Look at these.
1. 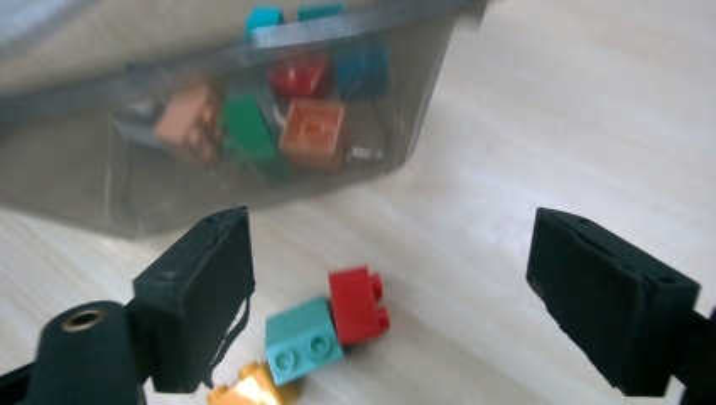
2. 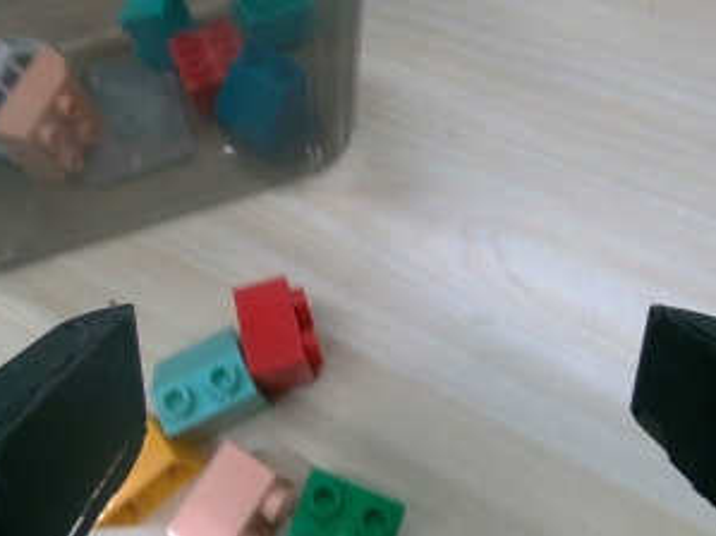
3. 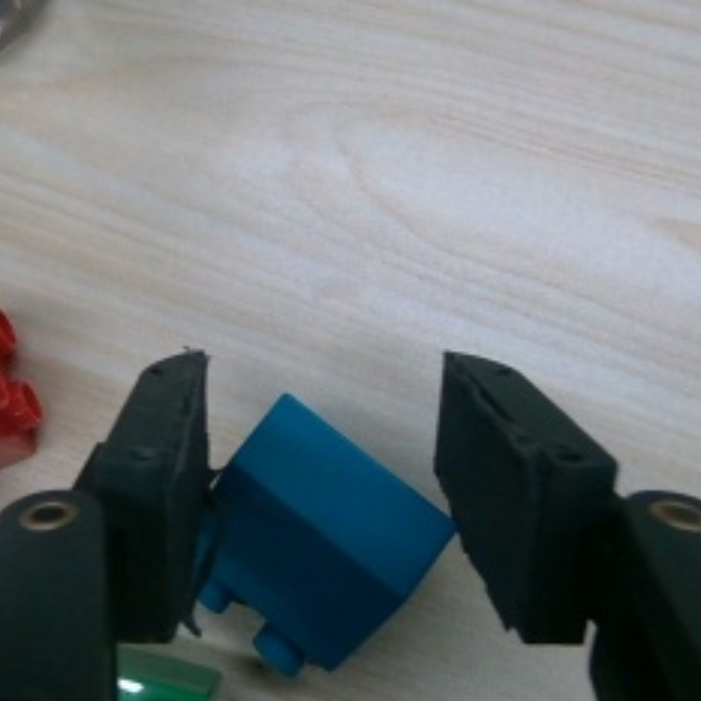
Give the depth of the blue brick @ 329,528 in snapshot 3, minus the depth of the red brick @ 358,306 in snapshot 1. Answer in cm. -7.5
